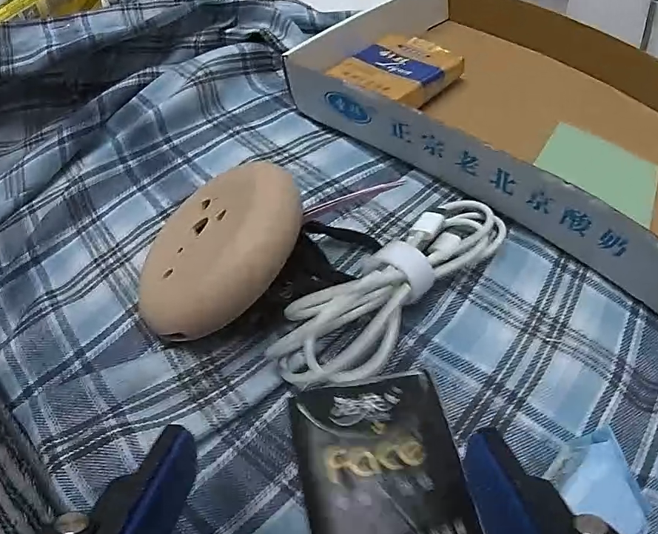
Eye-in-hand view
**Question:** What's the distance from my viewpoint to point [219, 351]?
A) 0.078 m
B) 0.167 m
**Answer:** B) 0.167 m

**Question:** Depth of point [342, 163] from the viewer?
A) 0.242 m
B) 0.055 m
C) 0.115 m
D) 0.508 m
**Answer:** A) 0.242 m

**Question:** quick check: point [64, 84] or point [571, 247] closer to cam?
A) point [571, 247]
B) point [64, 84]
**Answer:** A) point [571, 247]

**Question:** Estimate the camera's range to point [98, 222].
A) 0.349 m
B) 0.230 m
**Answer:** B) 0.230 m

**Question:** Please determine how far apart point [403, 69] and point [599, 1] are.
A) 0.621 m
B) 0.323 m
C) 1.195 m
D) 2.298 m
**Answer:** C) 1.195 m

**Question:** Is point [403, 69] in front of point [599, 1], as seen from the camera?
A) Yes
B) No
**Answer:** A) Yes

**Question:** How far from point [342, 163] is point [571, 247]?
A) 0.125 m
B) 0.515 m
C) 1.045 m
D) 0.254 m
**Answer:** A) 0.125 m

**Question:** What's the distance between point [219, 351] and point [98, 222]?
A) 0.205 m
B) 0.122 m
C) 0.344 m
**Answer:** B) 0.122 m

